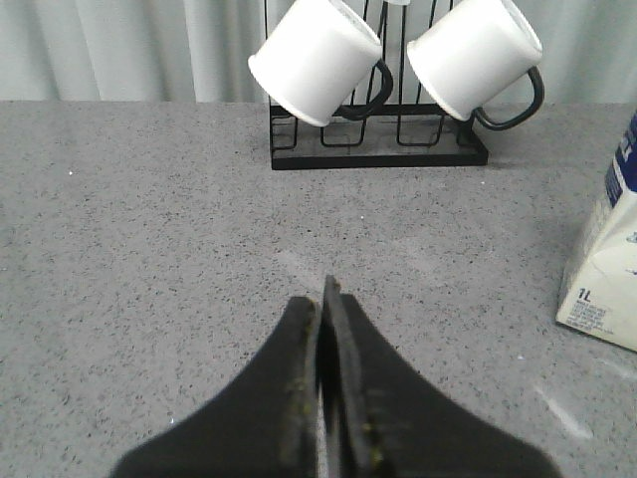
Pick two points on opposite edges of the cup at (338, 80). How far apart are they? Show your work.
True size ≈ 12.3 cm
Edge pixels: (281, 22), (371, 113)
Apparent size = √((371 − 281)² + (113 − 22)²) = 128 px
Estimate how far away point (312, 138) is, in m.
0.540
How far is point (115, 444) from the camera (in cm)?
26.5
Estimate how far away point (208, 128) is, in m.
0.572
